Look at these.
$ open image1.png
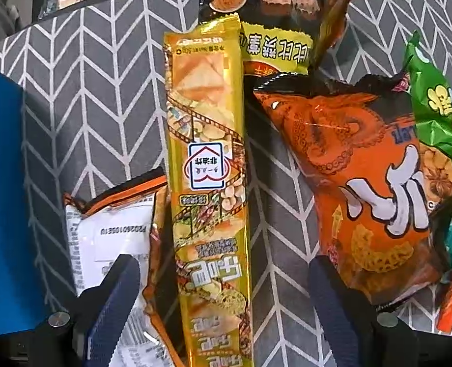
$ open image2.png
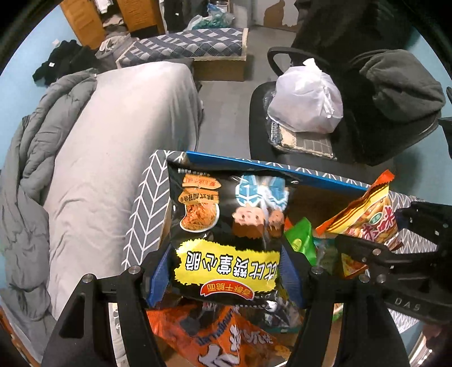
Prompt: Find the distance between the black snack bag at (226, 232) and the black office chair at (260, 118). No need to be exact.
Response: About 57 cm apart.

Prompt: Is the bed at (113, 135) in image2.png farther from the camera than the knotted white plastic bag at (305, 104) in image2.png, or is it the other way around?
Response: The bed is further.

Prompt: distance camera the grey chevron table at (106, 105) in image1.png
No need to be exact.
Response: The grey chevron table at (106, 105) in image1.png sits about 20 cm away.

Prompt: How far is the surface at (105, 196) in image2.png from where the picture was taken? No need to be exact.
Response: Roughly 56 cm from the viewpoint.

